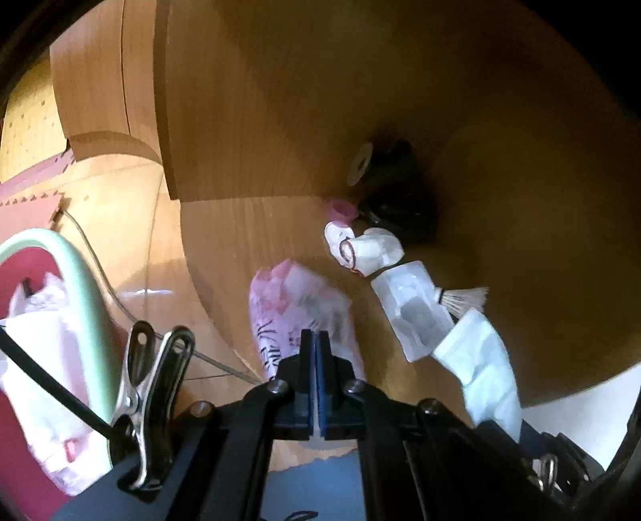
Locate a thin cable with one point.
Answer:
(104,276)

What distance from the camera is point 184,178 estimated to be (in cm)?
26.5

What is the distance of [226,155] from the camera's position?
254mm

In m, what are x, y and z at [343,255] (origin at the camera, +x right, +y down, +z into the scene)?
(0.042, -0.019, 0.297)

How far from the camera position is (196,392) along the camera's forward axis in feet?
0.936

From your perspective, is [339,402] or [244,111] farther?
[244,111]

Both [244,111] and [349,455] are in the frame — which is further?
[349,455]

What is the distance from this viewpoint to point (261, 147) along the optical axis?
258 mm

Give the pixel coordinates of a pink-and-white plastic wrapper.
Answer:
[296, 316]

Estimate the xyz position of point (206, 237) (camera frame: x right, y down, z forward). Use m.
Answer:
(-0.122, -0.040, 0.272)

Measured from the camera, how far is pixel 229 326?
231mm

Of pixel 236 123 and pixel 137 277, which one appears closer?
pixel 236 123

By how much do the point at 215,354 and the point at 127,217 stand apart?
0.334 metres

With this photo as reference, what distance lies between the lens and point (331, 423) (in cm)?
6.5

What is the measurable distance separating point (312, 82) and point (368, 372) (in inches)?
12.18

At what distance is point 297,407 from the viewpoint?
7.0 centimetres

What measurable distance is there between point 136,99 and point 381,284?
1.669ft

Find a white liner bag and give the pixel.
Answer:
(57, 350)

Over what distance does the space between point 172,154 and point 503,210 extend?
41.5cm

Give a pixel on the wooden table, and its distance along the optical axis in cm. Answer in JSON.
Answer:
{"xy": [248, 249], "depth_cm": 27.8}

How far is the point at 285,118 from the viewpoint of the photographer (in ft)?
0.753
